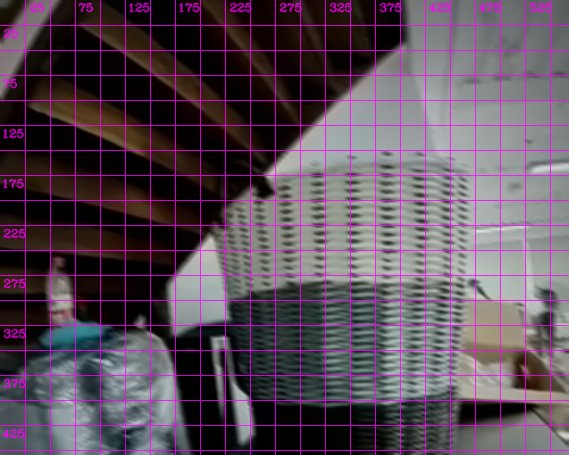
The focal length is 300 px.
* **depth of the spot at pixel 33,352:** 488 millimetres
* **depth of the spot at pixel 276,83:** 1482 millimetres
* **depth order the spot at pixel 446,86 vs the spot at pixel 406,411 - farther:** the spot at pixel 446,86
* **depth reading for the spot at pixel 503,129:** 2507 millimetres
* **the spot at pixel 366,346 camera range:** 325 millimetres
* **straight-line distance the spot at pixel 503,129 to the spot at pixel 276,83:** 2254 millimetres
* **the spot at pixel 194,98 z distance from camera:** 1199 millimetres
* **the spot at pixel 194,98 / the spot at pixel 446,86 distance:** 1559 millimetres
